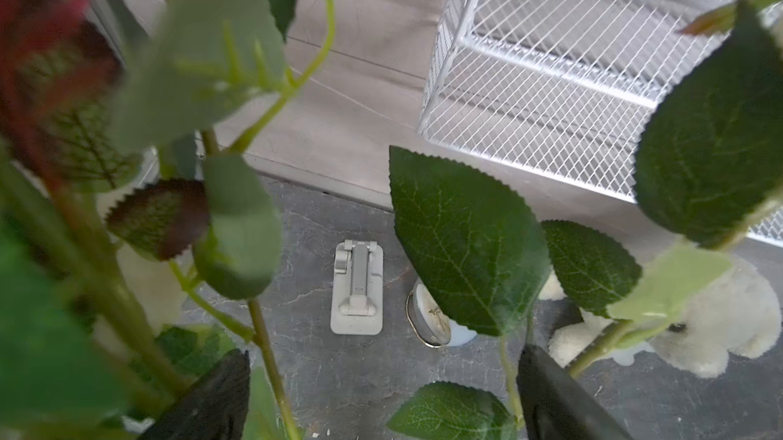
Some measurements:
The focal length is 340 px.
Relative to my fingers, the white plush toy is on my right.
